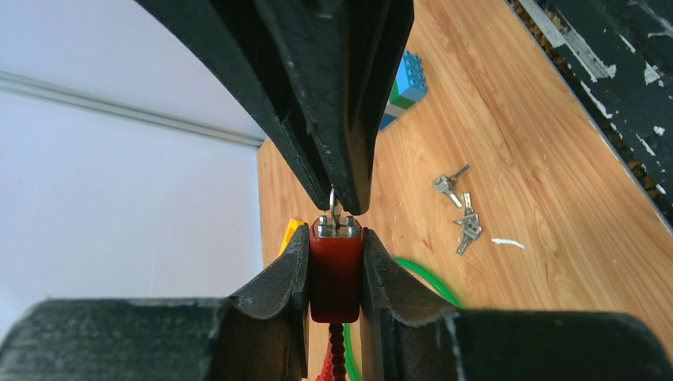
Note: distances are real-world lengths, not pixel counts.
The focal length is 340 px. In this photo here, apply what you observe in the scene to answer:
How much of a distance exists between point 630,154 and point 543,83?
10.0 cm

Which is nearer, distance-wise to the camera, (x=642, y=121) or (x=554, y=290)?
(x=642, y=121)

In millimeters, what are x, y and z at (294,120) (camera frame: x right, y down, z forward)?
(-15, -22, 105)

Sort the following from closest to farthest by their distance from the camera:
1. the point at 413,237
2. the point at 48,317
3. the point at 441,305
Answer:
the point at 48,317
the point at 441,305
the point at 413,237

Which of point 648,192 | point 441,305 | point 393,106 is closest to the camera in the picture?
point 441,305

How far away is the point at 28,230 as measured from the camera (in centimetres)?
63.4

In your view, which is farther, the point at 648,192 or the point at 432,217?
the point at 432,217

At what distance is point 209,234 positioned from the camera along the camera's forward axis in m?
0.817

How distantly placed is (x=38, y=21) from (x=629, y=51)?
0.918 meters

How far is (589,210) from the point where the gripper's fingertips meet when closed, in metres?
0.234

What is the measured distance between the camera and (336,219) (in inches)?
4.73

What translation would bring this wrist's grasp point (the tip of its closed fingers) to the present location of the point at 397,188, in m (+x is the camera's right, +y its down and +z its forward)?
(0.075, -0.025, 0.319)

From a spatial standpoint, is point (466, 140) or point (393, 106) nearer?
point (466, 140)

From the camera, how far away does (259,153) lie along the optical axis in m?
0.970

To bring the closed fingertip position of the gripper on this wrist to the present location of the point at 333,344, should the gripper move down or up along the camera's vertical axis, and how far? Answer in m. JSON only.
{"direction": "down", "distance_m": 0.036}

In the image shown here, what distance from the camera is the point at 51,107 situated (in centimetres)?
76.6

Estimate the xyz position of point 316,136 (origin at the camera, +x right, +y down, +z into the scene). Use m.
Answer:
(-0.008, -0.017, 0.104)

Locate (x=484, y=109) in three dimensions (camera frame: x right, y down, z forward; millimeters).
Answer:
(153, -91, 369)

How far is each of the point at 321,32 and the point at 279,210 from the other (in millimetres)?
730

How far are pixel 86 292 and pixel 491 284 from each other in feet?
2.296

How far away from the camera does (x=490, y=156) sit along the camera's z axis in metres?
0.355

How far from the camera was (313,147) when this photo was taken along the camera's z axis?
113 mm

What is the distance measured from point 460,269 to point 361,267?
0.282m

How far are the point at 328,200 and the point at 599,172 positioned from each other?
0.840 feet

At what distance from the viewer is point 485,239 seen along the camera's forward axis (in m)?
0.345

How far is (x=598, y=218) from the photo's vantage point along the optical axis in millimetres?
266

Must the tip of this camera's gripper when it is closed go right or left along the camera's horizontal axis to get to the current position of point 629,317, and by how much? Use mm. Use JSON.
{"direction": "right", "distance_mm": 31}
